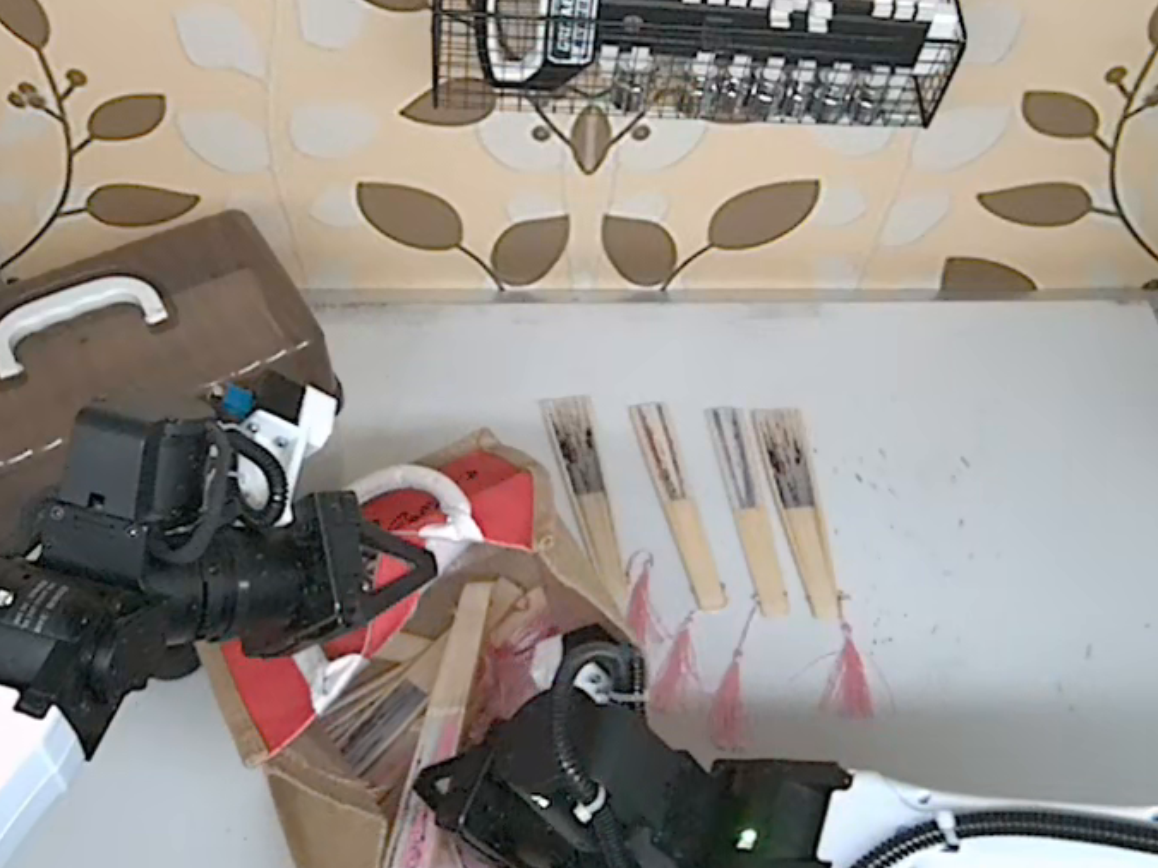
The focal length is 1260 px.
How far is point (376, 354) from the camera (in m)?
1.233
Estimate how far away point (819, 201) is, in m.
1.173
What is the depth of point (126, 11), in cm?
102.5
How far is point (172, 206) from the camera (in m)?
1.182
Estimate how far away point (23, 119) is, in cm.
110.8
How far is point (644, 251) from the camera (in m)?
1.217
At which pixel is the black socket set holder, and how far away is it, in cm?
(548, 16), 85.3 cm
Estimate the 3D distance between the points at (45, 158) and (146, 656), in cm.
73.6
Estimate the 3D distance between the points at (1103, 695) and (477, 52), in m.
0.669
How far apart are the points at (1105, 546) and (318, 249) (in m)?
0.750
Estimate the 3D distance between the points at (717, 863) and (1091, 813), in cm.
16.9
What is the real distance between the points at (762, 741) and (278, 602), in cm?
46.0
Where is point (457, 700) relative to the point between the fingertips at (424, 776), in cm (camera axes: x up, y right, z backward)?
4.1, 1.9, -2.6
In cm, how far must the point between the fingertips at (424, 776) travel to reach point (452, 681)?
6.8
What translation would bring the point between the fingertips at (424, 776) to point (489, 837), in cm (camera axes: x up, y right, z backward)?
-0.7, 4.2, 9.6
